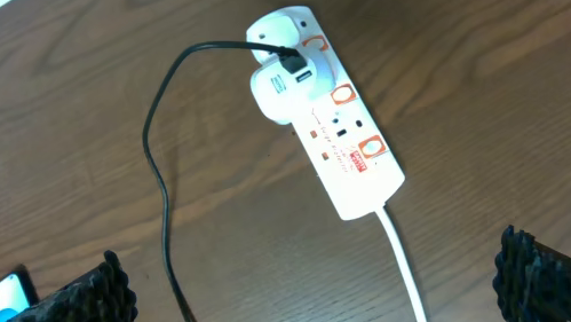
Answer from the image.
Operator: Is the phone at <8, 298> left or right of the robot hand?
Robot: left
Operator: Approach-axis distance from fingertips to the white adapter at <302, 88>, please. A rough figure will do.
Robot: 22 centimeters
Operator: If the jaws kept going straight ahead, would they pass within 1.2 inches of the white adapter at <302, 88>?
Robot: yep
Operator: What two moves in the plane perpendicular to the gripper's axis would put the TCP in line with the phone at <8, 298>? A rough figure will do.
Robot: left 31 centimeters, then down 24 centimeters
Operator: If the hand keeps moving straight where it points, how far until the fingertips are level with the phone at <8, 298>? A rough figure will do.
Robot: 21 centimeters
